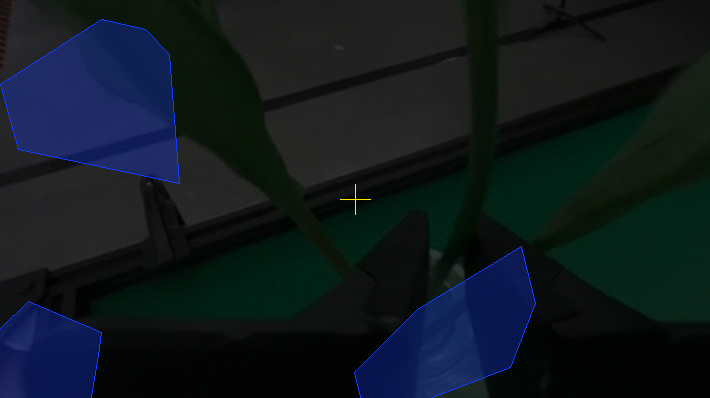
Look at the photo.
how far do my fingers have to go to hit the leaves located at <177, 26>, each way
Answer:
Left: 1.7 inches / up: 2.0 inches / back: 1.0 inches.
